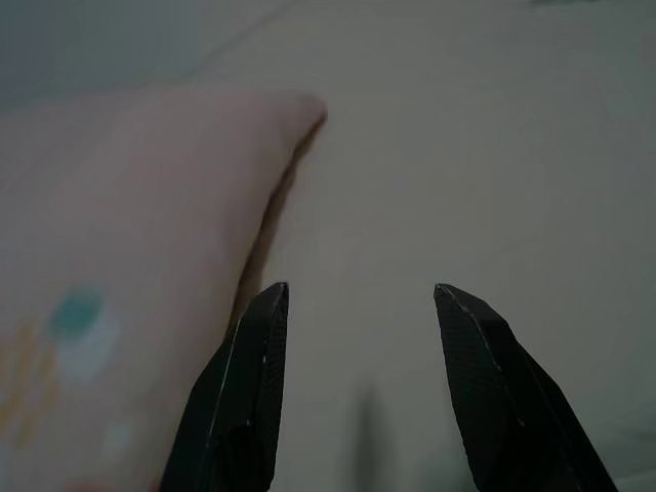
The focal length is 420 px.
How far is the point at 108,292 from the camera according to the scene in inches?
8.94

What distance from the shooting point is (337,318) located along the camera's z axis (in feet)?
0.912

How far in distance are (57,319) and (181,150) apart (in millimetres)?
147

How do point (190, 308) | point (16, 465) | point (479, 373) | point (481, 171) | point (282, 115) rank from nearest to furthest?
point (479, 373) < point (16, 465) < point (190, 308) < point (481, 171) < point (282, 115)

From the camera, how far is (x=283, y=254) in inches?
13.56

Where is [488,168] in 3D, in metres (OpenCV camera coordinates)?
(0.121, -0.053, 0.311)

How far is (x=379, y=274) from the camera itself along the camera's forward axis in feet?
0.943

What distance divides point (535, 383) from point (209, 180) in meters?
0.273

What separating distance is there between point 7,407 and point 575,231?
1.067 feet

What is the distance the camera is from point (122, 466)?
0.620 ft

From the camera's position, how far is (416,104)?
41.0cm

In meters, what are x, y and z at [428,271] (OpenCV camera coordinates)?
(0.067, 0.021, 0.272)

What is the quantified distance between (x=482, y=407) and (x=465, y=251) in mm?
199

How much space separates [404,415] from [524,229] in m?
0.138

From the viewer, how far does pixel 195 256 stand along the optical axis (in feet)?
0.898

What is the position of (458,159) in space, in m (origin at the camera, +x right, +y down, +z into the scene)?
(0.105, -0.064, 0.331)

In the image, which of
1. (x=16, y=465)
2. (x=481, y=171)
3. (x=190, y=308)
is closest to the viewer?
(x=16, y=465)

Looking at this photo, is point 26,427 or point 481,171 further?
point 481,171

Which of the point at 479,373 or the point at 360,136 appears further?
the point at 360,136

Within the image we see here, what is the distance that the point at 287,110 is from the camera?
417 millimetres

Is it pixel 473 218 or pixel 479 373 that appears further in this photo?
pixel 473 218

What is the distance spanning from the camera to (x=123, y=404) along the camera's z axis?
20.3cm

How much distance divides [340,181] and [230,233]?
0.392ft
